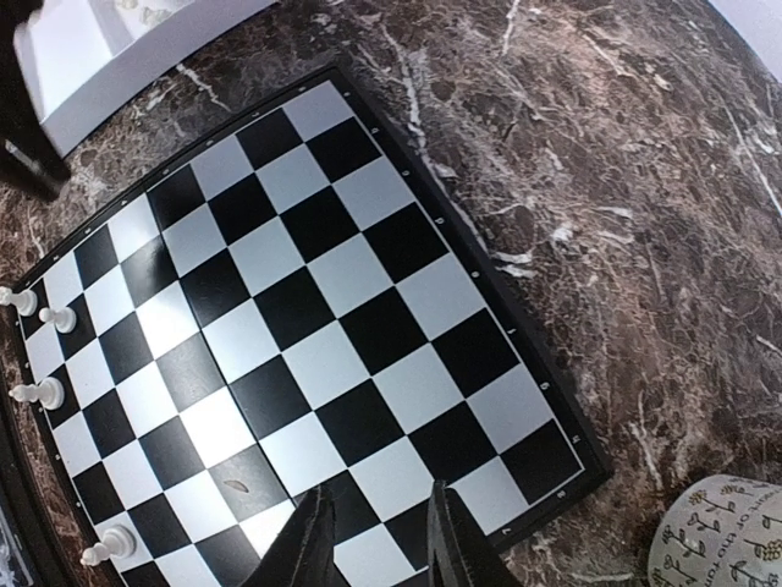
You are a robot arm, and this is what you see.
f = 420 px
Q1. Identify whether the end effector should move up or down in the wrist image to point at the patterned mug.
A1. down

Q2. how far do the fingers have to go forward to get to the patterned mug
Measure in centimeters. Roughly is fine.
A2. 1

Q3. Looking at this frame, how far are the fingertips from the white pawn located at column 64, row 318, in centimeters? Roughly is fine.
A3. 22

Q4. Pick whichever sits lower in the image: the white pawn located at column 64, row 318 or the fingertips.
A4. the fingertips

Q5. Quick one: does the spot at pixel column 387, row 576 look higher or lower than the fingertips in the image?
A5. lower

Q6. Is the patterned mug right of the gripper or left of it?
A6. right

